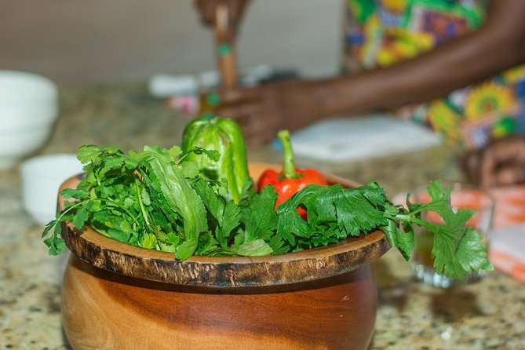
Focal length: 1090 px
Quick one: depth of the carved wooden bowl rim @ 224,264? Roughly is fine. around 86 centimeters
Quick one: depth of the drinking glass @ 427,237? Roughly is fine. around 129 centimeters
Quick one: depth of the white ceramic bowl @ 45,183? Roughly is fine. around 134 centimeters
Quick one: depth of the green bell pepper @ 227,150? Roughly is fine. around 104 centimeters
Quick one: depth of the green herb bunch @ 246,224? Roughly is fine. around 94 centimeters
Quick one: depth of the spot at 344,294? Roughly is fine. around 94 centimeters
